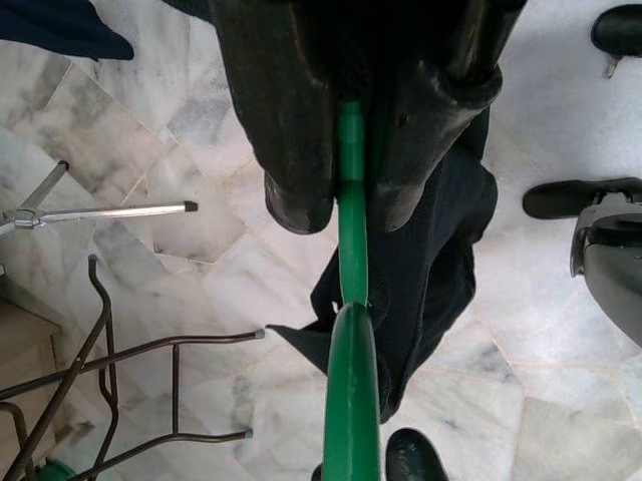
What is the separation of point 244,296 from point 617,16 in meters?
0.93

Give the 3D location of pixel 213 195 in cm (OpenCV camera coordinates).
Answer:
(-26.5, -12.9, 97.9)

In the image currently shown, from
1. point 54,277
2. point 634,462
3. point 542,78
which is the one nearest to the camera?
point 542,78

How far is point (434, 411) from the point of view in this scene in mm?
986

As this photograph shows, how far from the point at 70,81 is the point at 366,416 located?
1.23 metres

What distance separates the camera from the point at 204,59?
866 mm

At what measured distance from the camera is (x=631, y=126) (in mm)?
634

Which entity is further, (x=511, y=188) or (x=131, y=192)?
(x=131, y=192)

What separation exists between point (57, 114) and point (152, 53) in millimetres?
371

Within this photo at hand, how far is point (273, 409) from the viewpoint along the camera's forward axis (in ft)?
3.83

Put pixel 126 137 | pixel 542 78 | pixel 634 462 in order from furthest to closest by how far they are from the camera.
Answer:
pixel 126 137 > pixel 634 462 > pixel 542 78

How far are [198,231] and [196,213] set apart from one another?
4.9 cm

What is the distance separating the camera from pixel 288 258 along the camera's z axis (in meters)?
0.96

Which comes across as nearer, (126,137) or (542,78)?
(542,78)

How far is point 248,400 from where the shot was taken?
1191 mm

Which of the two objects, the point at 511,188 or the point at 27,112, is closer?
the point at 511,188

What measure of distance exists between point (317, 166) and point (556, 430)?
41.10 inches

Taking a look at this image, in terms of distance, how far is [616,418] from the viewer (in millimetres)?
808

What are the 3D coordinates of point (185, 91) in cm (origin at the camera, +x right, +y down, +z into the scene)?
(-31.2, -36.2, 90.7)

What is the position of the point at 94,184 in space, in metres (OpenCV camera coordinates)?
(-0.632, -0.177, 1.098)

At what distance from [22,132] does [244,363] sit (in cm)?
92.3

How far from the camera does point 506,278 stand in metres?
0.79

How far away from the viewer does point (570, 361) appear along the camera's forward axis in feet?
2.63
